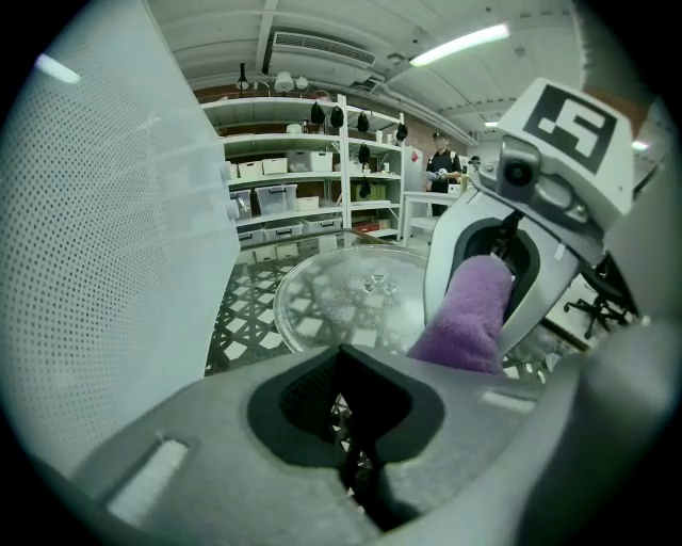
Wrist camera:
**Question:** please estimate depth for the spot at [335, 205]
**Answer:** 1.99 m.

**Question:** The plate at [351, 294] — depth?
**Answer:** 0.20 m.

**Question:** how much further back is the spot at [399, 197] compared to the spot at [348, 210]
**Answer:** 0.33 m.

